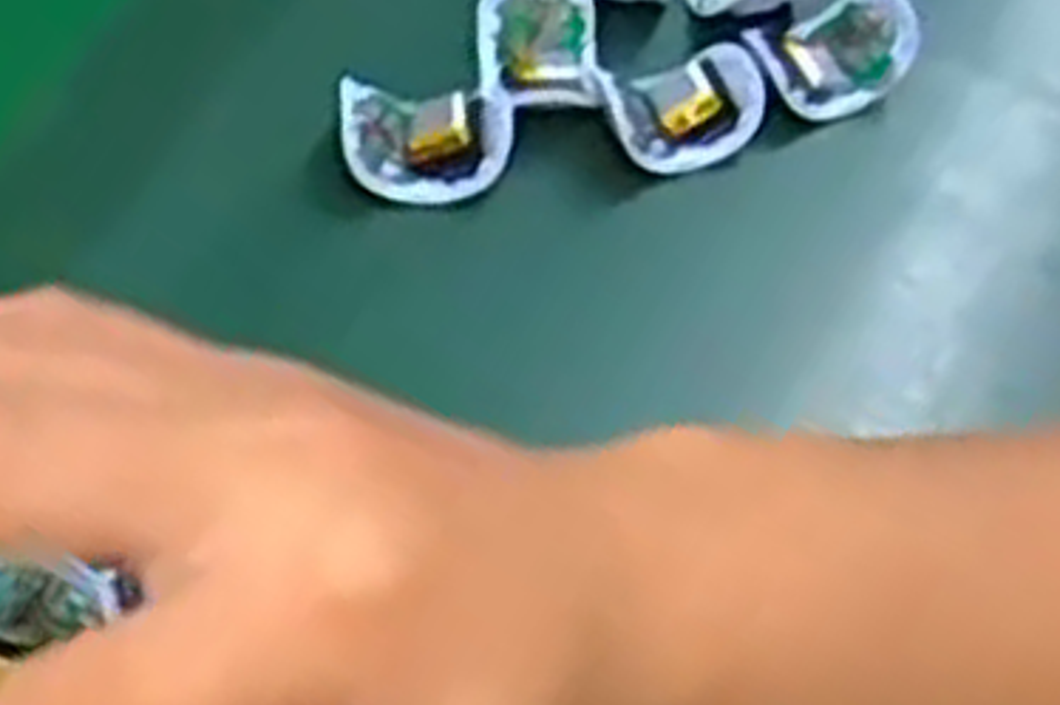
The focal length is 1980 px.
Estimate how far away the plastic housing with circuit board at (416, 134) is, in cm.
49.8
